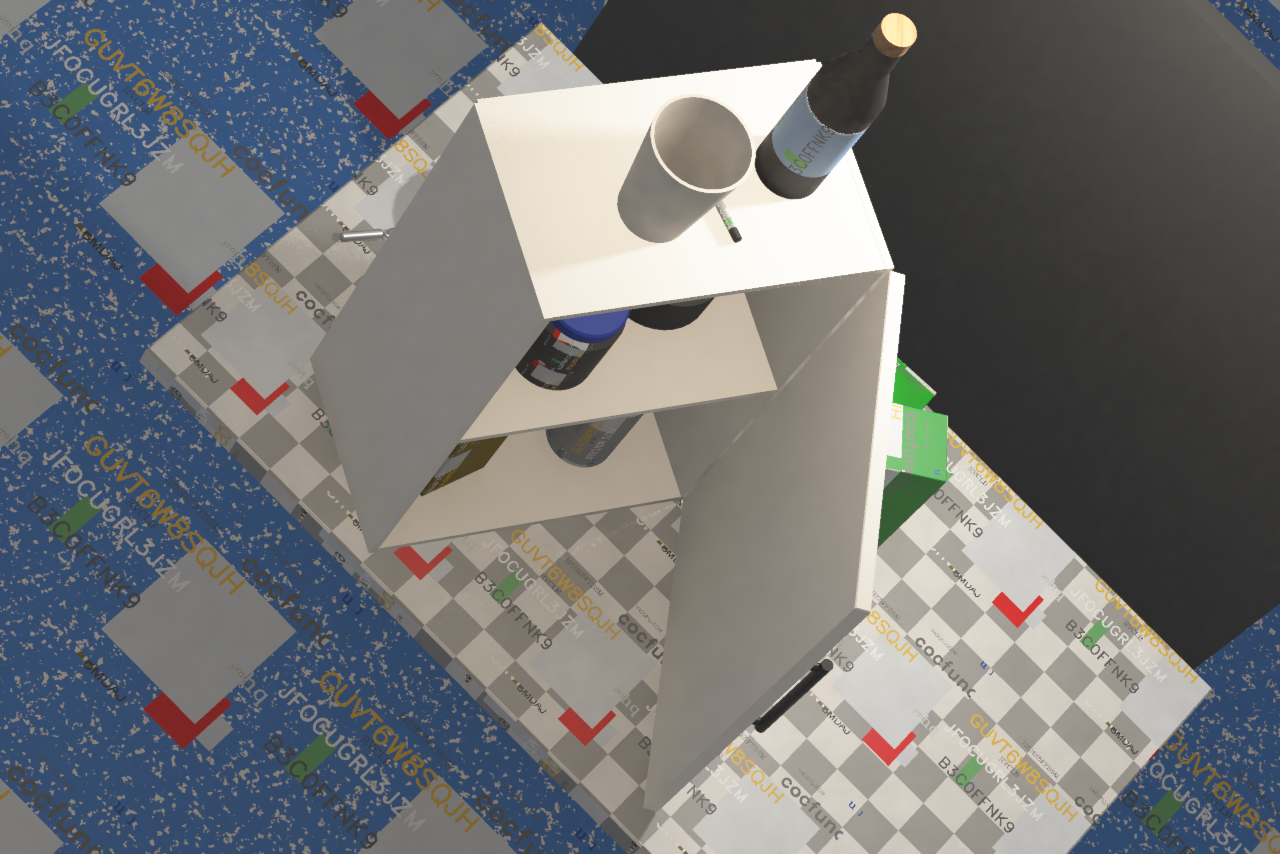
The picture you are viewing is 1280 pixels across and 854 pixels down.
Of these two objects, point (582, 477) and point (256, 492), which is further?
point (256, 492)

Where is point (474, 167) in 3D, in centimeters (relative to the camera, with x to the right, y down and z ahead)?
(-13.5, -21.1, 316.8)

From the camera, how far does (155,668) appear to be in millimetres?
4336

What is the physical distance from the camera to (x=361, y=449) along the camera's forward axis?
11.421 feet

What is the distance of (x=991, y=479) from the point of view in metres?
3.771

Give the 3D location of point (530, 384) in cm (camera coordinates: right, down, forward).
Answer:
(-9.4, -3.6, 334.3)

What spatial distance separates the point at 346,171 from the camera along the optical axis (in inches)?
184.64

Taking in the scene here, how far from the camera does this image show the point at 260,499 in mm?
4468

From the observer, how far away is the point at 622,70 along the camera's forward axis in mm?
4173

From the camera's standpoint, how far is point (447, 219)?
3233 millimetres

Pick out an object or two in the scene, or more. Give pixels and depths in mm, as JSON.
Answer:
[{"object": "bottle", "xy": [832, 112], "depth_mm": 3103}]

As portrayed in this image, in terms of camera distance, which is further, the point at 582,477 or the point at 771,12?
the point at 771,12

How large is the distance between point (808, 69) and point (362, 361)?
1.599ft

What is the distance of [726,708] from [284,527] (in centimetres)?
123.7

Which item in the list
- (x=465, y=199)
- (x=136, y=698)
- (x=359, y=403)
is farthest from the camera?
(x=136, y=698)

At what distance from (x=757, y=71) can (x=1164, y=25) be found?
1.695ft

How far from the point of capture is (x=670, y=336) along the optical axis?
341.3cm

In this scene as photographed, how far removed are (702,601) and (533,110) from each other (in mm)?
541
